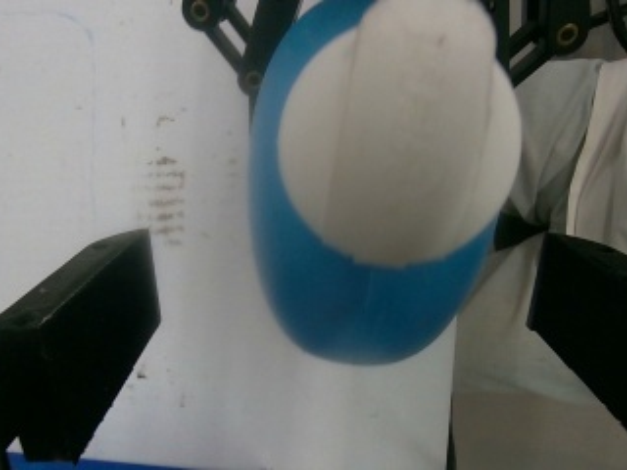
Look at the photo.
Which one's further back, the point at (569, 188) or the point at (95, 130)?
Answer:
the point at (569, 188)
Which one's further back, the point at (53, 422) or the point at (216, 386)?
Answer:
the point at (216, 386)
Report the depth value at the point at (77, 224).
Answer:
34 cm
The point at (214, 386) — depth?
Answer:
35 cm
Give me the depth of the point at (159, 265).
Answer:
34 cm
